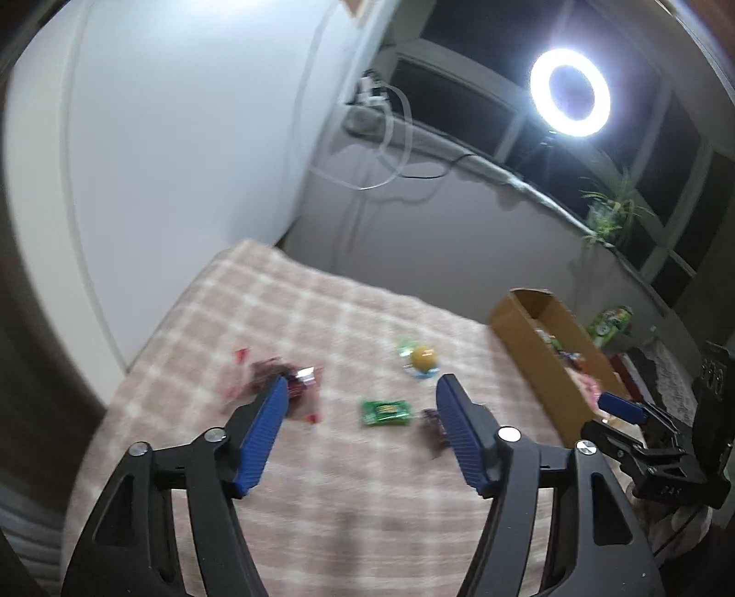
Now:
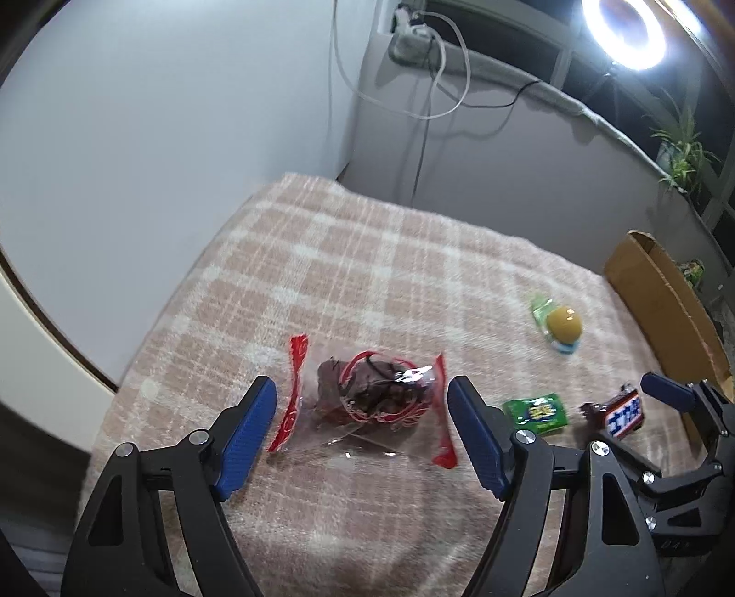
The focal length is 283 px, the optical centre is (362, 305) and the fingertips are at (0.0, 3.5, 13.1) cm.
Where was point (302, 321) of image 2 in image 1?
[246, 341]
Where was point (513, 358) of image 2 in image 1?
[376, 376]
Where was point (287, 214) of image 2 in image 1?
[241, 272]
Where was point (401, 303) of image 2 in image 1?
[306, 336]
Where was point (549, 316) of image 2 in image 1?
[412, 353]
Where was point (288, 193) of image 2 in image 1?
[243, 256]
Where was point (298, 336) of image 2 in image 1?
[243, 348]
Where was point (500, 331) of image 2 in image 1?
[370, 359]
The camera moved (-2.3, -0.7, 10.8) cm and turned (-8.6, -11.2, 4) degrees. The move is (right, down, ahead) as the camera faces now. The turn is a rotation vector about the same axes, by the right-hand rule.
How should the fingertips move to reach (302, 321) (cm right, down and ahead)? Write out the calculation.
Match in image 1: (246, 341)
Lens distortion: too large to triangulate
Estimated depth ~ 14.3 cm
Right of the camera = (x - centre x) * depth / focal length = (302 - 362) * 14.3 / 283 = -3.0 cm
Down from the camera = (y - centre y) * depth / focal length = (321 - 305) * 14.3 / 283 = 0.8 cm
Offset = (right, down, depth) - fingertips = (-3.0, 0.8, 14.3) - (0.0, 3.5, 13.1) = (-3.0, -2.7, 1.2) cm
Is that point where the fingertips would close? no
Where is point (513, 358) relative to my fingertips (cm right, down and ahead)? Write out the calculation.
Match in image 1: (376, 376)
Lens distortion: too large to triangulate
Estimated depth ~ 14.9 cm
Right of the camera ~ 9.0 cm
Down from the camera ~ 3.2 cm
Offset = (right, down, depth) - fingertips = (9.0, 3.2, 14.9) - (0.0, 3.5, 13.1) = (9.0, -0.3, 1.8) cm
Is that point where the fingertips would close? no
